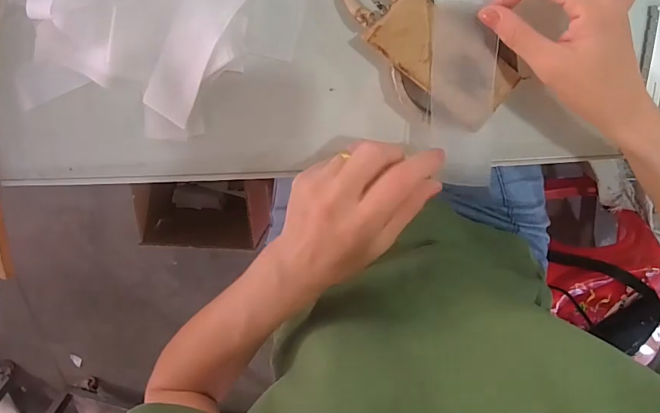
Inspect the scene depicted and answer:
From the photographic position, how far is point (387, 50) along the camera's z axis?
0.29 m

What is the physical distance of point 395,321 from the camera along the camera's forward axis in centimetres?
34.7

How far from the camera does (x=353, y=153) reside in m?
0.28

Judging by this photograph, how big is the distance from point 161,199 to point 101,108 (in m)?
0.76

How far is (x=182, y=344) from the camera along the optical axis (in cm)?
37.5

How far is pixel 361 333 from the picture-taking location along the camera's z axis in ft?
1.12

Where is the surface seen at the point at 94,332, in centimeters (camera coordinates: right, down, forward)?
(-89.3, 48.0, 151.5)

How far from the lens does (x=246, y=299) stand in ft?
1.14

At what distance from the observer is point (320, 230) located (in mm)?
297

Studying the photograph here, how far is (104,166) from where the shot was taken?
0.39 metres

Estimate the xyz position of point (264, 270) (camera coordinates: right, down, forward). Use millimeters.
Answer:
(-50, 48, 344)

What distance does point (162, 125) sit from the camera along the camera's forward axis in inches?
14.18

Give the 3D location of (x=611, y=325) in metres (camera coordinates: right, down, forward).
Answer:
(0.527, 0.251, 0.755)
